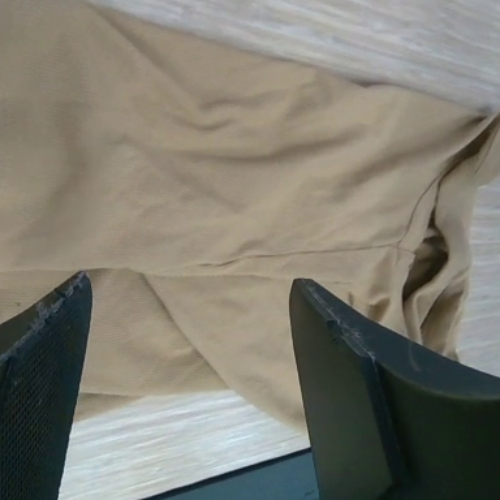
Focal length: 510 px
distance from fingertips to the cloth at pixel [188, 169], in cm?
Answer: ~14.7 cm
